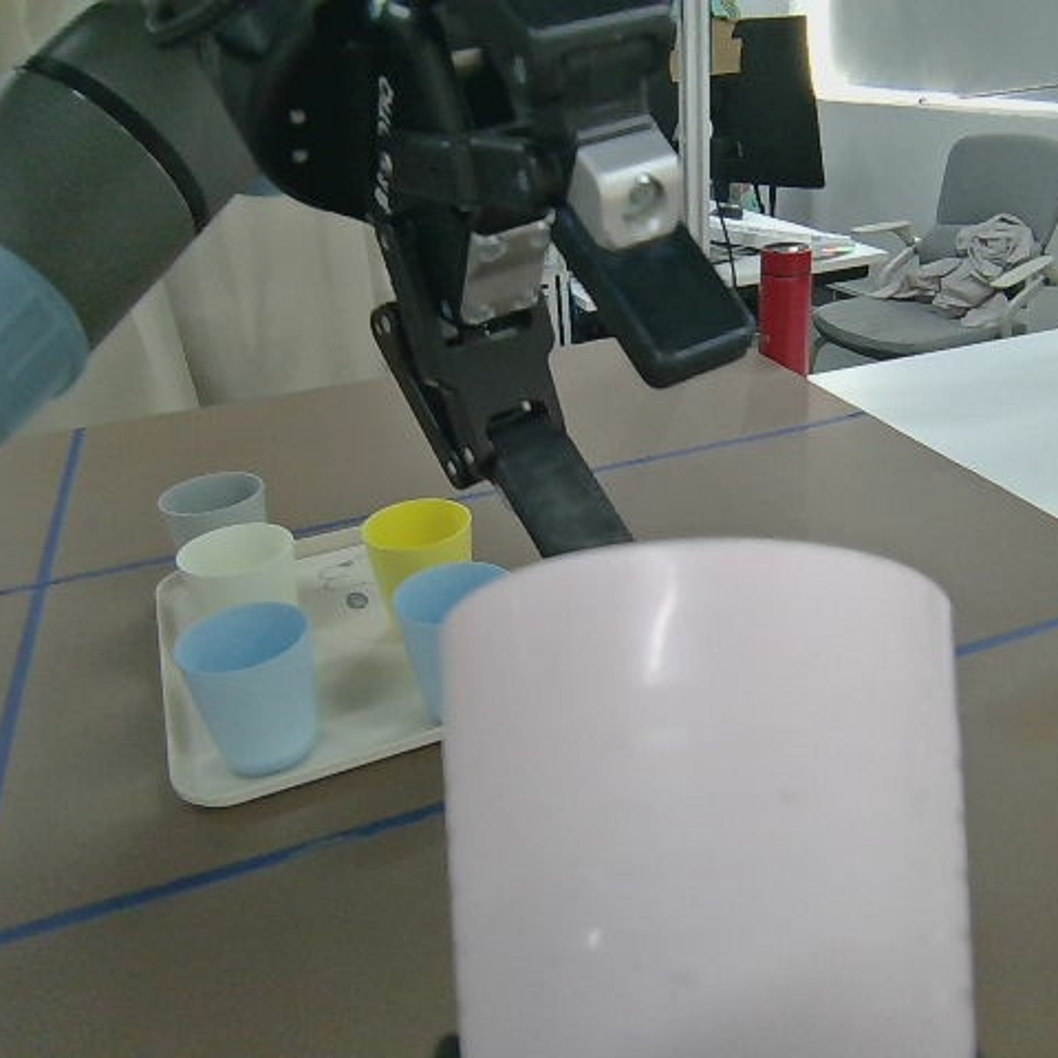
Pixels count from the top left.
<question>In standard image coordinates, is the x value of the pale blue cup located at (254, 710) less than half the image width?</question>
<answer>yes</answer>
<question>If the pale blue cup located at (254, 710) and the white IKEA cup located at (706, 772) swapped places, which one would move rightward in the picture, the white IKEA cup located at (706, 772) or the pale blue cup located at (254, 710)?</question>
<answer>the pale blue cup</answer>
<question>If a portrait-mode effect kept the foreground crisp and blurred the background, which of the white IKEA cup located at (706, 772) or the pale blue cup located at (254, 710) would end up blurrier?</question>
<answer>the pale blue cup</answer>
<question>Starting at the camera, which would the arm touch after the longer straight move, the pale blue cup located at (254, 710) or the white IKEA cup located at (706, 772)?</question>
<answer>the pale blue cup</answer>
